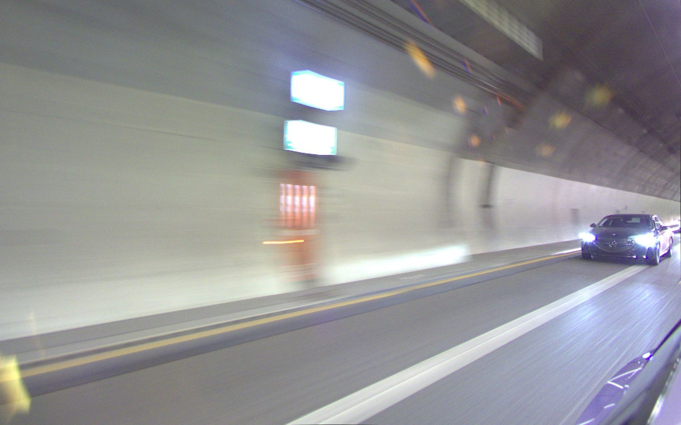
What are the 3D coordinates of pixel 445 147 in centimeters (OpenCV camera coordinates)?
(293, -157, 942)

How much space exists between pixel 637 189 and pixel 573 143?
1792 cm

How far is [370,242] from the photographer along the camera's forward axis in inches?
300

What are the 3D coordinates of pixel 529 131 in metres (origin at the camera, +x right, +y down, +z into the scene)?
(7.04, -2.71, 12.85)

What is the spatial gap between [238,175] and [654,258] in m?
11.9

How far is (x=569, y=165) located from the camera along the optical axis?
16893 mm

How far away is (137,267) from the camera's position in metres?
4.75

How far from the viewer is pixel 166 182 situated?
5130 mm

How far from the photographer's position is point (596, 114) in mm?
14887

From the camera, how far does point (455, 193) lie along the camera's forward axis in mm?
11088

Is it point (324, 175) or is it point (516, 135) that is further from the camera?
point (516, 135)

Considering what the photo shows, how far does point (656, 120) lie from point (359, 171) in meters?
20.7

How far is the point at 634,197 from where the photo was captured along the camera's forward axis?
27.7 metres

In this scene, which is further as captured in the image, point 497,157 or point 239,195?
point 497,157

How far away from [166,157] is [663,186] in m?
45.3

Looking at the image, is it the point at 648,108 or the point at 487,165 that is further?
the point at 648,108

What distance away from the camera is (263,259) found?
5.95m

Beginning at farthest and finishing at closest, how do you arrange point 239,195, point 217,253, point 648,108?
point 648,108
point 239,195
point 217,253

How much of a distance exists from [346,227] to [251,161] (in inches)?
95.8

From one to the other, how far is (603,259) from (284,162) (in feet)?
34.9

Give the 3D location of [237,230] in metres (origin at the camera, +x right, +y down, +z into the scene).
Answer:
(-1.61, 0.35, 5.76)

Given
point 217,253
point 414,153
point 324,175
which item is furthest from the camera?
point 414,153

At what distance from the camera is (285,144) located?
635 centimetres
